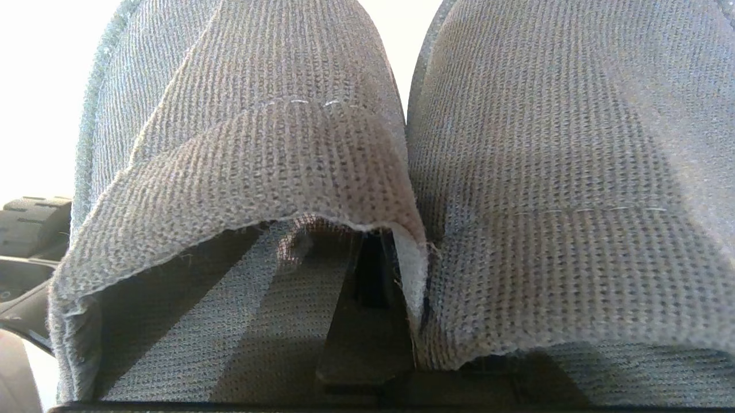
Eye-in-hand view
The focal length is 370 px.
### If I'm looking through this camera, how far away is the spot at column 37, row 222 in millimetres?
345

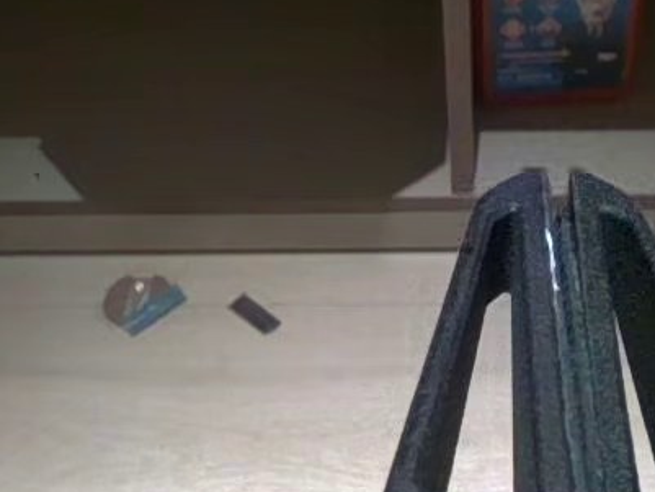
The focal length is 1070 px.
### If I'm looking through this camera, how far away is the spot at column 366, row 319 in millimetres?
892

